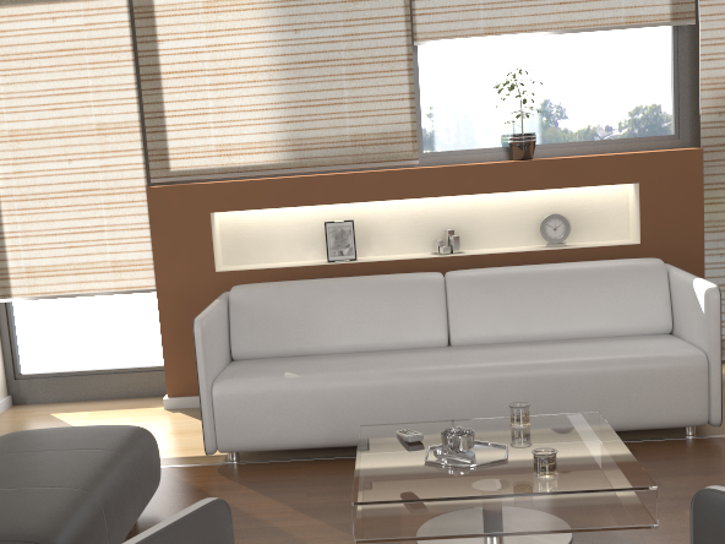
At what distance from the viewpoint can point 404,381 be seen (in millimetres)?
4625

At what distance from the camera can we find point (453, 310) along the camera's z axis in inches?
204

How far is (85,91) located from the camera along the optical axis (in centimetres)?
579

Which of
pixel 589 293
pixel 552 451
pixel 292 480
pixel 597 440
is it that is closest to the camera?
pixel 552 451

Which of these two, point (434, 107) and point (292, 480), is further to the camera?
point (434, 107)

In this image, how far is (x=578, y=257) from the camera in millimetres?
5744

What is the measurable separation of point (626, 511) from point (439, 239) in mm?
2974

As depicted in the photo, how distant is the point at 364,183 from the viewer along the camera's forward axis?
18.8 feet

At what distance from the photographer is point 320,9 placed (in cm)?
571

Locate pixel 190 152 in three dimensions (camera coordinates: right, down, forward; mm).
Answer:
(-916, -632, 5808)

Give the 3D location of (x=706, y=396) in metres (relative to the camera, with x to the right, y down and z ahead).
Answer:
(1.45, 0.53, 4.60)

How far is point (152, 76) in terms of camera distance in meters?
5.77

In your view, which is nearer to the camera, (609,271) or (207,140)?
(609,271)

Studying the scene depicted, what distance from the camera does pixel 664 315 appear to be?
5140 mm

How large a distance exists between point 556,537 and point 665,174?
8.74 feet

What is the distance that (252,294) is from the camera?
207 inches

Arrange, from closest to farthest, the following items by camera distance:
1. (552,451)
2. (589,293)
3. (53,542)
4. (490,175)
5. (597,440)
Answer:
(53,542), (552,451), (597,440), (589,293), (490,175)

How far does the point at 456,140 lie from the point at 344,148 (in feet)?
2.17

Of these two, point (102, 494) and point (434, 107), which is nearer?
point (102, 494)

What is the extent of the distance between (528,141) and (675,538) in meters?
2.71

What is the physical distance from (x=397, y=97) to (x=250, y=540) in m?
2.77

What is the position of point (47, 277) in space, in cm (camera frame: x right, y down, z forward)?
(-172, 3, 591)

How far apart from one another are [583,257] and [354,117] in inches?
55.6
